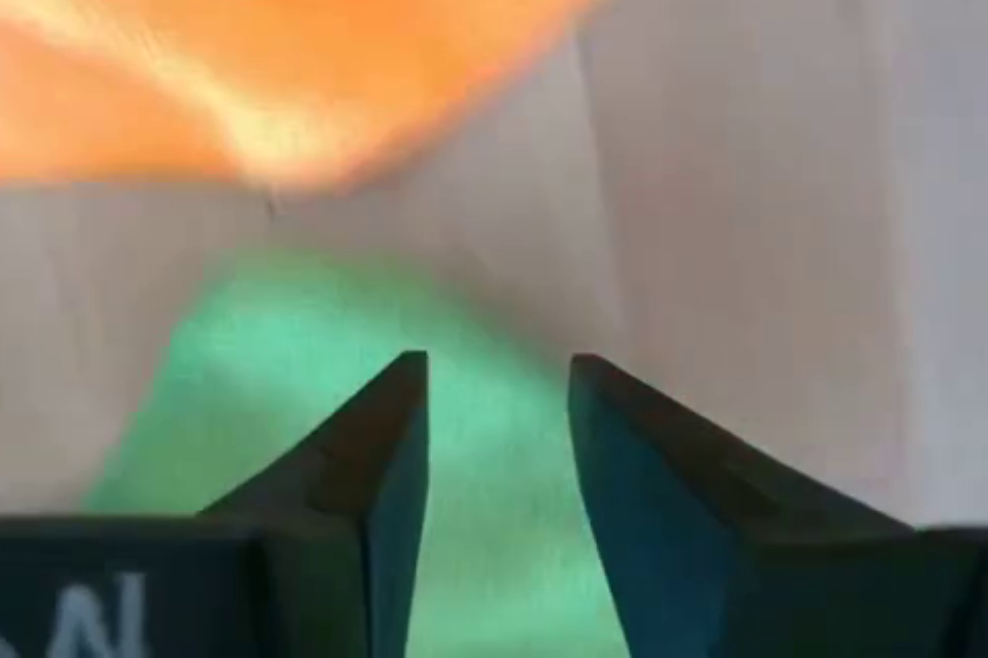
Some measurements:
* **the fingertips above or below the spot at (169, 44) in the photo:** below
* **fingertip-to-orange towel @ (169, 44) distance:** 3.8 inches
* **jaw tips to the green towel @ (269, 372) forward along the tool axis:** 1.9 inches
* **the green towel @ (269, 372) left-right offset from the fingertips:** 1.9 inches to the left
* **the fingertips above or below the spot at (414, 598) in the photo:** above
